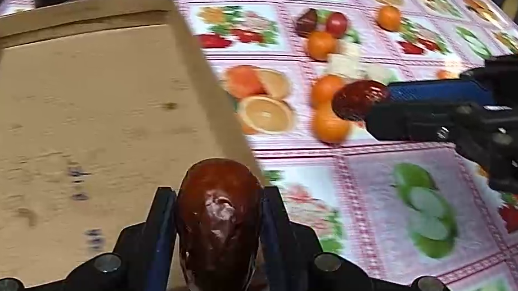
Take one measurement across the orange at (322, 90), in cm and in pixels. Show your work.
Physical size ≈ 3.3 cm
Edges: (311, 105), (336, 75)
Apparent size = √((336 - 311)² + (105 - 75)²) = 39 px
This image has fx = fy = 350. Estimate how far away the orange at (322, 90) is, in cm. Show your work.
Depth = focal length · physical size / apparent size = 350 · 3.3 / 39 = 29.6 cm
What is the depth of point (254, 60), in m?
0.342
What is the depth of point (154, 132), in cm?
26.2
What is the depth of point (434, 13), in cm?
46.3
